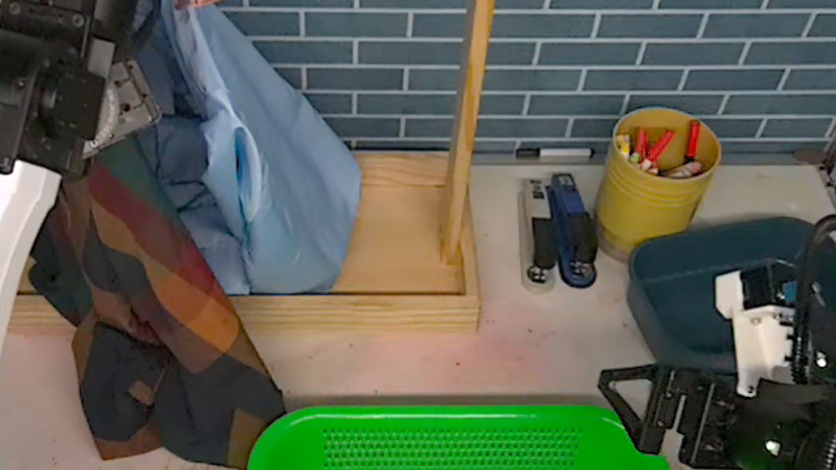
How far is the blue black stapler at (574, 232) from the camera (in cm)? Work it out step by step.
Endpoints: (565, 172), (582, 291)
Real size ≈ 14.9 cm
Size in the image = sqrt((582 - 565)^2 + (291 - 172)^2) = 120 px
Focal length ≈ 960 px
Distance = focal length * real size / size in the image = 960 * 14.9 / 120 = 119.2 cm
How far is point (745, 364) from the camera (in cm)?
66.5
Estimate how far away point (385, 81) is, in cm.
117.1
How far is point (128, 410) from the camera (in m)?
0.920
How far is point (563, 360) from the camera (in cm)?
105.3
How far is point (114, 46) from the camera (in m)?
0.540
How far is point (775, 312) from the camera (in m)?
0.663
